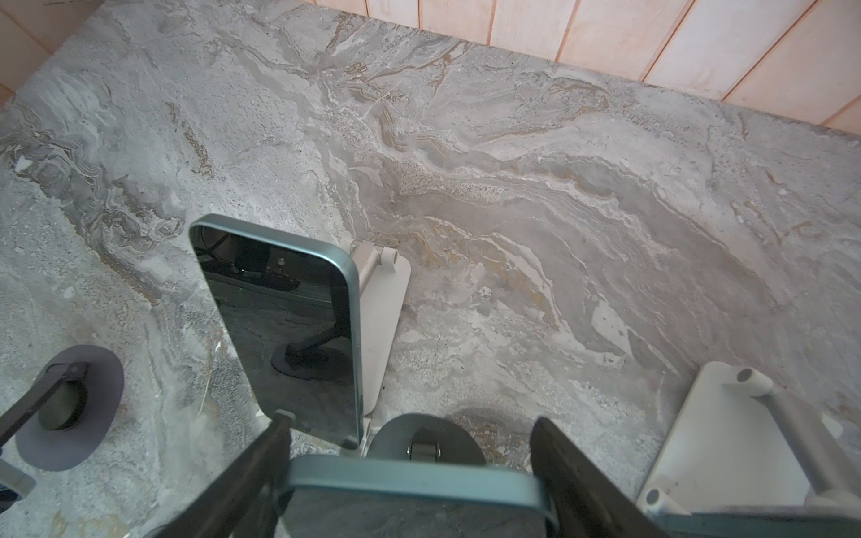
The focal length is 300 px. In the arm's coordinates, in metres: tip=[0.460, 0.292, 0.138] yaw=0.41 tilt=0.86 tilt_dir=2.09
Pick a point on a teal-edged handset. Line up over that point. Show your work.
Teal-edged handset: at (288, 326)
Where the gripper would land: (405, 434)
Gap right in the image ≈ -0.055 m
Gap up in the image ≈ 0.037 m
Image right, in the arm's axes = (cos(yaw), sin(yaw)) = (cos(0.41), sin(0.41)) = (0.917, 0.399)
Image up, in the arm's axes = (-sin(yaw), cos(yaw)) = (-0.399, 0.917)
Move = gap right × image right + gap up × image up = -0.055 × (0.917, 0.399) + 0.037 × (-0.399, 0.917) = (-0.065, 0.012) m
New position = tip + move = (0.460, 0.292) + (-0.065, 0.012) = (0.395, 0.304) m
Length of the move = √((-0.065)² + 0.012²) = 0.066 m
Lined up to begin with (within 0.02 m)? 0.066 ≥ 0.02, so no
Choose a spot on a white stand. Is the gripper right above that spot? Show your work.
White stand: at (381, 307)
Where the gripper would land: (405, 434)
Gap right in the image ≈ -0.031 m
Gap up in the image ≈ 0.066 m
Image right, in the arm's axes = (cos(yaw), sin(yaw)) = (cos(0.41), sin(0.41)) = (0.917, 0.399)
Image up, in the arm's axes = (-sin(yaw), cos(yaw)) = (-0.399, 0.917)
Move = gap right × image right + gap up × image up = -0.031 × (0.917, 0.399) + 0.066 × (-0.399, 0.917) = (-0.055, 0.048) m
New position = tip + move = (0.460, 0.292) + (-0.055, 0.048) = (0.405, 0.340) m
Length of the move = √((-0.055)² + 0.048²) = 0.073 m
Lined up (within 0.02 m)? 0.073 ≥ 0.02, so no
